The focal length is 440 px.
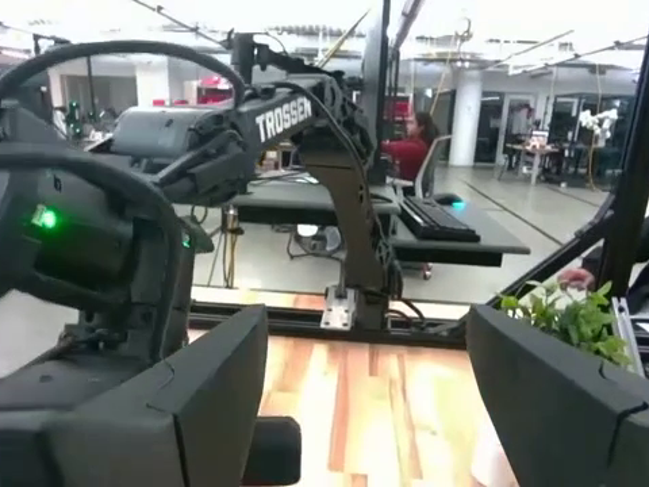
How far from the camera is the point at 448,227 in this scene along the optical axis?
107.2cm

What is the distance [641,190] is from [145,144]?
2.106ft

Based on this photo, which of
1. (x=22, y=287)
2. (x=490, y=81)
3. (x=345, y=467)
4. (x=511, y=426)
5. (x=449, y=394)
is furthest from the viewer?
(x=490, y=81)

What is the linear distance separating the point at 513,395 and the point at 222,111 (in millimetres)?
234

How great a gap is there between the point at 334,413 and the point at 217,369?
50.4 cm

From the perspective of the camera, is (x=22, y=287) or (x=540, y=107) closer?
(x=22, y=287)

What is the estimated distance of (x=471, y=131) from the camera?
13.803 ft

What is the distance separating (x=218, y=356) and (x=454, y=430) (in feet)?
1.679

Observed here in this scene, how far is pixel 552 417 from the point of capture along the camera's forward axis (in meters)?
0.072

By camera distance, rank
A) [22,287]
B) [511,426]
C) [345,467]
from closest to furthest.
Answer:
[511,426], [22,287], [345,467]

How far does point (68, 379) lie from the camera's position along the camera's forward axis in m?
0.175

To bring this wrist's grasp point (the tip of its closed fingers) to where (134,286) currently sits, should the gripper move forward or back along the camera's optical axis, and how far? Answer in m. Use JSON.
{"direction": "forward", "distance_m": 0.104}

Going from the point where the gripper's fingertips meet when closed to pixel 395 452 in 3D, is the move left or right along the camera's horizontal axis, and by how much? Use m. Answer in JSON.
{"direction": "right", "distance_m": 0.067}

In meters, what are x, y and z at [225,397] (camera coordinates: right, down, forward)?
(-0.017, 0.026, 0.074)

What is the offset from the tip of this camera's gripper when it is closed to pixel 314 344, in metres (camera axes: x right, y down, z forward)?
(-0.027, 0.140, 0.587)

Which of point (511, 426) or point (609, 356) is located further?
point (609, 356)

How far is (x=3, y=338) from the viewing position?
218.8 centimetres

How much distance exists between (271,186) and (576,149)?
4.184 m

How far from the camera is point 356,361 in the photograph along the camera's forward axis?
652 millimetres

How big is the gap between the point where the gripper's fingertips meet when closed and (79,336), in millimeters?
166

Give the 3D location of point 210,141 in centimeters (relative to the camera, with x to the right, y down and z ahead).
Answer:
(-6.6, -5.9, 25.3)

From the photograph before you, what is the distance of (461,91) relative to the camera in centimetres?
412.9

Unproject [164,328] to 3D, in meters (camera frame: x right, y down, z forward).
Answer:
(-0.077, 0.041, 0.211)

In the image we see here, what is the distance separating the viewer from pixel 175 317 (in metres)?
0.223

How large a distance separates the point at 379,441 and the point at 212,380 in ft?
1.568

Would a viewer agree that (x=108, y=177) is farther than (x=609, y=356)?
No

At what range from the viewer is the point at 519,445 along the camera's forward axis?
0.082 metres
